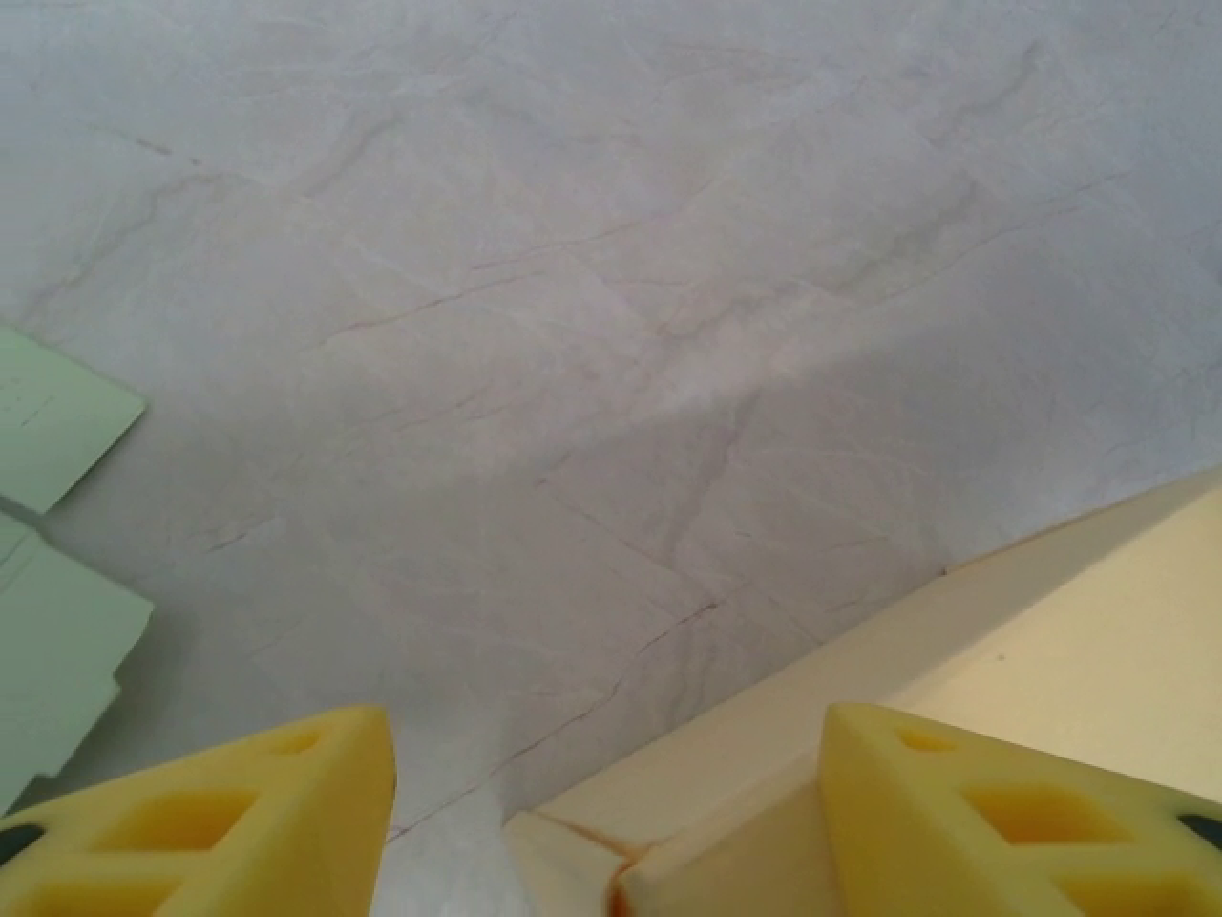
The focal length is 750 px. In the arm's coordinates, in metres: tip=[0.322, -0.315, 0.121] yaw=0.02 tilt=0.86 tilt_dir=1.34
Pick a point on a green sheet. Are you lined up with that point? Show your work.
Green sheet: pixel (65, 415)
Going straight down, the gripper lands at: (490, 746)
Gap right in the image ≈ -0.107 m
Gap up in the image ≈ 0.075 m
Image right, in the arm's axes = (cos(yaw), sin(yaw)) = (cos(0.02), sin(0.02)) = (1.000, 0.020)
Image up, in the arm's axes = (-sin(yaw), cos(yaw)) = (-0.020, 1.000)
Move = gap right · image right + gap up · image up = -0.107 · (1.000, 0.020) + 0.075 · (-0.020, 1.000) = (-0.108, 0.073) m
New position = tip + move = (0.322, -0.315) + (-0.108, 0.073) = (0.214, -0.242) m
Length of the move = √((-0.108)² + 0.073²) = 0.130 m
Lined up (within 0.02 m)? 0.130 ≥ 0.02, so no
